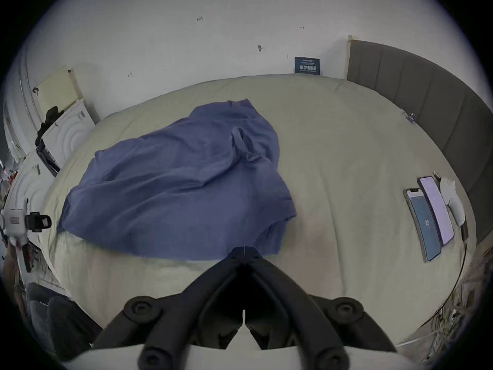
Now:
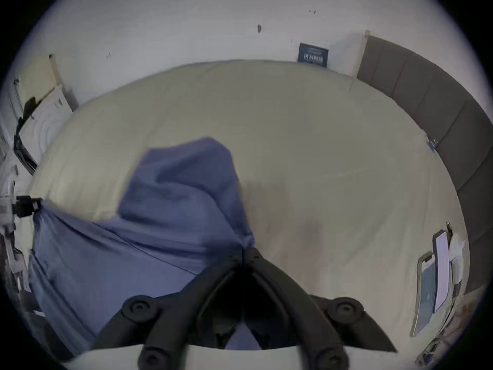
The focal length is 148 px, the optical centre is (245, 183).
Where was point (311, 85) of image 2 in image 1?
[304, 89]
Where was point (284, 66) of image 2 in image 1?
[283, 77]
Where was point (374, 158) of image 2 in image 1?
[350, 126]
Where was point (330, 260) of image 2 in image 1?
[322, 174]
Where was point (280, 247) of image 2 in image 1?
[288, 167]
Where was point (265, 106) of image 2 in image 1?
[271, 105]
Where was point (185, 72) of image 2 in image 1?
[204, 88]
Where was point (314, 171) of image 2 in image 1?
[305, 134]
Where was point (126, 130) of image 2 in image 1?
[168, 126]
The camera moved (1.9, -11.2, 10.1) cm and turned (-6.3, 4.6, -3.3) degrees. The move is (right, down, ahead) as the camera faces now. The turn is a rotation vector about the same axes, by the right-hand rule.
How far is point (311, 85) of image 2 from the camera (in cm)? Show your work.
In image 1: (304, 89)
Lens distortion: too large to triangulate
Depth by eye ≈ 35.7 cm
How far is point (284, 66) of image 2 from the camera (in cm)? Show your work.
In image 1: (283, 77)
Lens distortion: too large to triangulate
Depth by eye ≈ 49.3 cm
